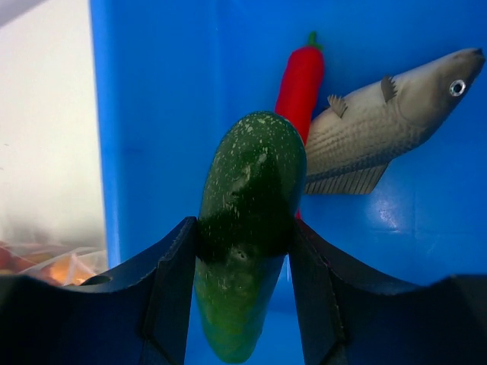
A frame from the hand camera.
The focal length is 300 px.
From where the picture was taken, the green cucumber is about 5 in away.
